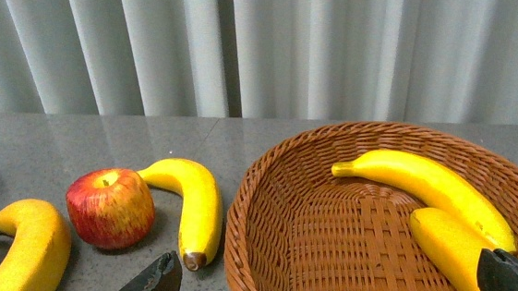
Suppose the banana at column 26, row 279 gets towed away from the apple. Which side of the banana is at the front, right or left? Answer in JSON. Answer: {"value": "left"}
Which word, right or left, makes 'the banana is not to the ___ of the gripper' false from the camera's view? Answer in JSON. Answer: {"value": "left"}
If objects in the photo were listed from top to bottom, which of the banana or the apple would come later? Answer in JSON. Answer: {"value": "the banana"}
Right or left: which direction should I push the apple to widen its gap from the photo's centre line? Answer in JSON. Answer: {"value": "left"}
